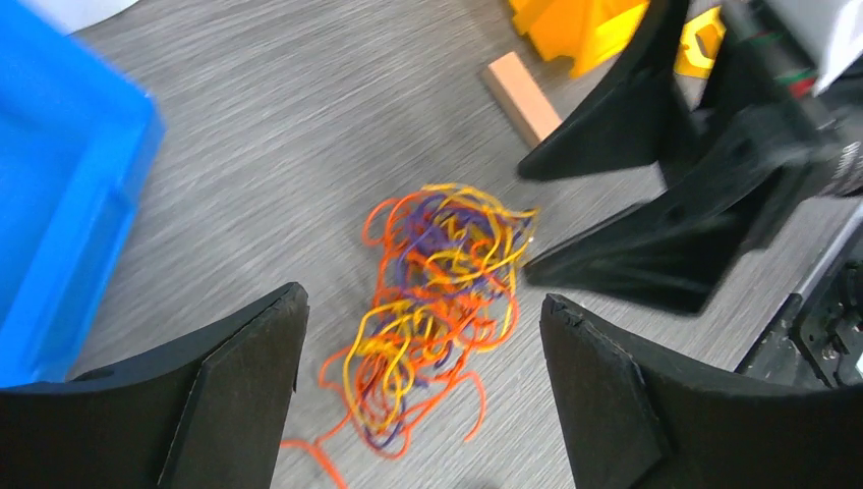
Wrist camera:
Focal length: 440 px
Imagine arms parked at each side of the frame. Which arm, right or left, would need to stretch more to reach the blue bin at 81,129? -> right
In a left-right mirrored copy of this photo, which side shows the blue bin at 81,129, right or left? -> right
